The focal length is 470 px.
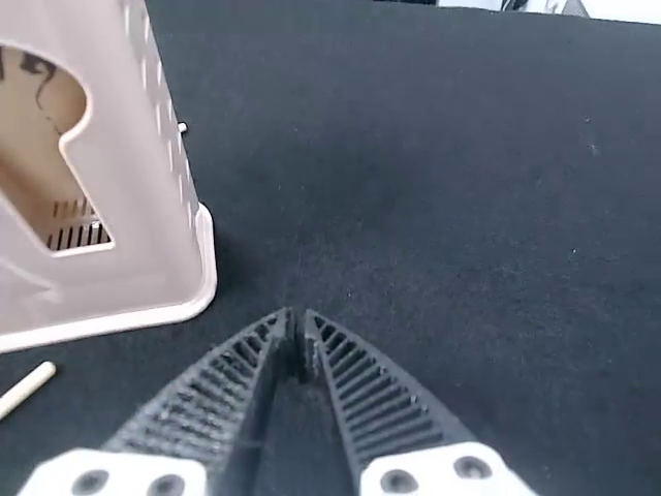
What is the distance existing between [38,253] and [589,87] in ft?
1.095

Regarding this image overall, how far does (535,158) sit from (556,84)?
0.260 feet

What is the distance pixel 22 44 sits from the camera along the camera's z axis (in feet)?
0.373

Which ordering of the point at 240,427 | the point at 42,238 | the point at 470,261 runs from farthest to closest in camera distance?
the point at 470,261 → the point at 42,238 → the point at 240,427

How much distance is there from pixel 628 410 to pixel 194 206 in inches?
7.97

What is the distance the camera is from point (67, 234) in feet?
0.593

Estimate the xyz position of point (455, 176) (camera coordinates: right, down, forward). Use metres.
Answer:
(0.074, -0.037, 0.264)

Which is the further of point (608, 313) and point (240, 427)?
point (608, 313)

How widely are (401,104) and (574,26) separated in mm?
173

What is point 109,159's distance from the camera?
0.470 ft

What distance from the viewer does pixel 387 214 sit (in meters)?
0.247

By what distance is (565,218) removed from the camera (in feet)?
0.808

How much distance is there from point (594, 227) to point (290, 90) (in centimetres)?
19.7

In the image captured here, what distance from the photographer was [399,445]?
86 millimetres

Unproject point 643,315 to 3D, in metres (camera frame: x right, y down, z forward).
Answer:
(0.145, 0.034, 0.214)

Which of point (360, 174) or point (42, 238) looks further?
point (360, 174)

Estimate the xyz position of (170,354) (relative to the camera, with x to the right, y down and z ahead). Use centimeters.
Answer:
(-6.5, 4.8, 19.7)

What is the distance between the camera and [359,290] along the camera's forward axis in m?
0.219

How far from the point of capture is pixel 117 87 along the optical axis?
5.06 inches

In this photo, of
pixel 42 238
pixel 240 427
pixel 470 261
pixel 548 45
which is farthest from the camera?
pixel 548 45

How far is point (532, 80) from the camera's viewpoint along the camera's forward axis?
318mm

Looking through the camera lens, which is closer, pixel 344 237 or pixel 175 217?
pixel 175 217

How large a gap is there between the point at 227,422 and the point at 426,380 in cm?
12.3
